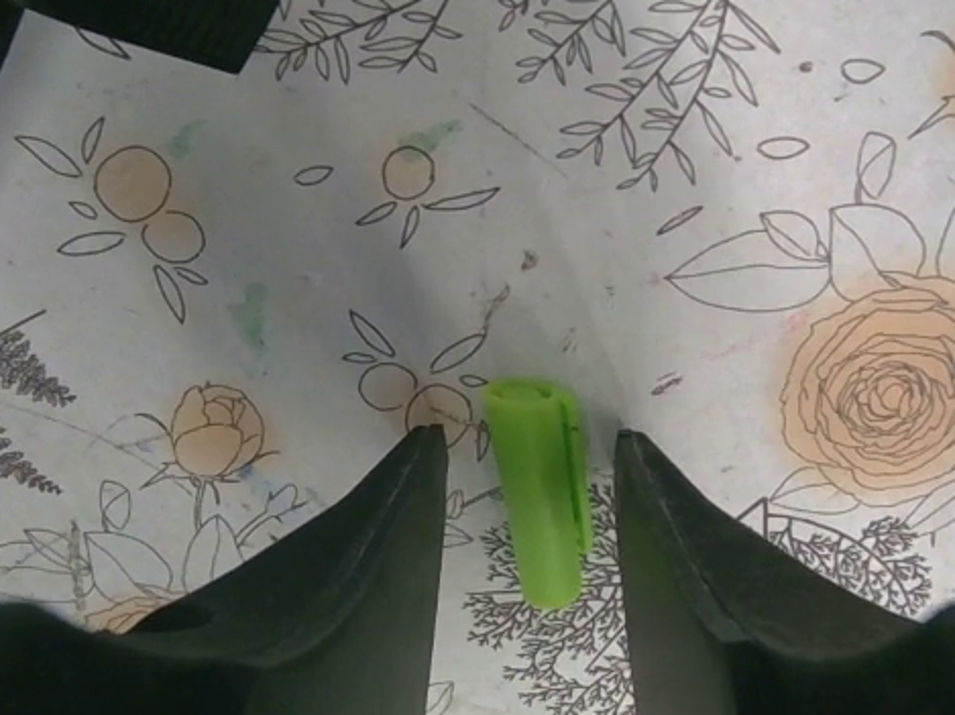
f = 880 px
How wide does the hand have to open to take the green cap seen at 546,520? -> 1.4 cm
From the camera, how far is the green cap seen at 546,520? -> 14.8 cm
